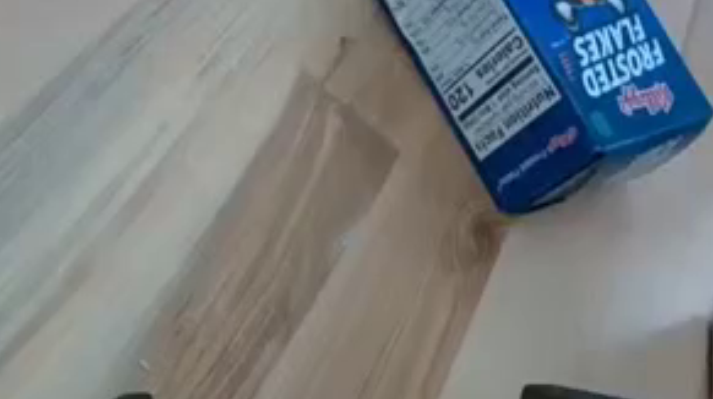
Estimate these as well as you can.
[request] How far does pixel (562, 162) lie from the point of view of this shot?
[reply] 25.0 cm
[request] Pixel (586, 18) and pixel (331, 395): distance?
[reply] 15.0 cm
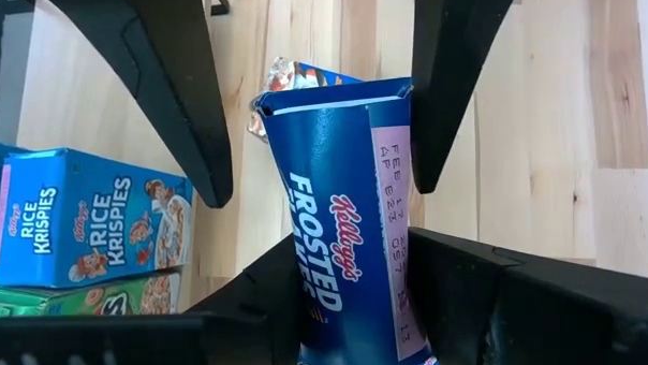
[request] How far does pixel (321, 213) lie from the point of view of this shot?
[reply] 7.6 cm
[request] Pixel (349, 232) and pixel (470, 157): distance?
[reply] 26.4 cm
